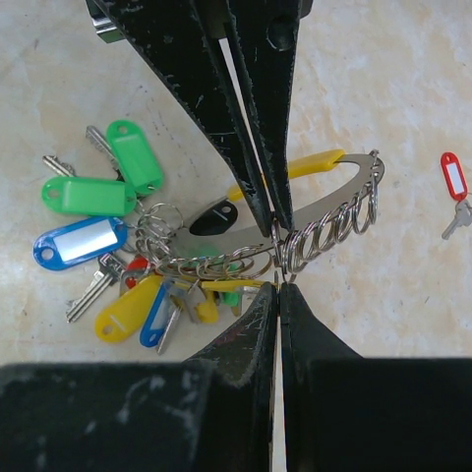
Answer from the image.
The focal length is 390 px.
Query: If things can only be pushed leftward in the camera's view, which of the yellow-tagged key at [125, 315] or the red-tagged key at [452, 171] should be pushed to widen the gap between them?
Result: The yellow-tagged key.
Query: If a second camera were placed far out along the first camera's view direction, facing back at it, which object would it see as closer, the yellow-tagged key at [125, 315] or the red-tagged key at [452, 171]?
Result: The red-tagged key.
Query: Pushing the yellow-tagged key at [125, 315] from its right side in the image, would it travel toward the middle or the edge of the photo?
Result: The edge.
Query: With only the camera's flash lighting them and equally reflective surfaces, which should I tell someone will look dimmer, the red-tagged key at [452, 171] or the yellow-tagged key at [125, 315]?
Result: The red-tagged key.
Query: After spinning the image a half circle, would the red-tagged key at [452, 171] lie left or right of centre?
Result: Left.
